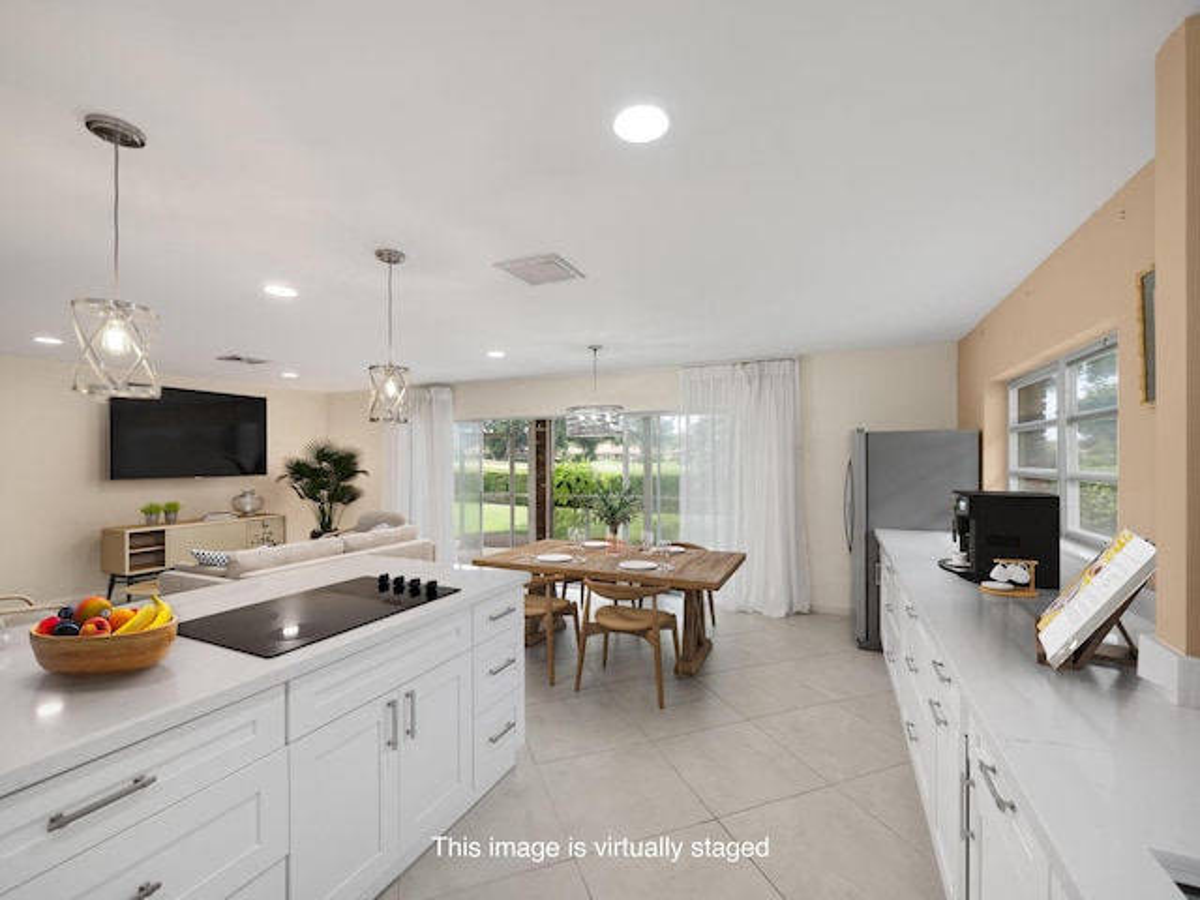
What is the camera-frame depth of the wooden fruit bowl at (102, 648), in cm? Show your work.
Edges: (31, 650), (175, 640)
Actual size across the view ≈ 33.4 cm
Size in pixels = √((175 − 31)² + (650 − 640)²) = 144 px
Focal length ≈ 550 px
Distance from the camera = focal length × actual size ÷ size in pixels = 550 × 33.4 ÷ 144 = 127.6 cm
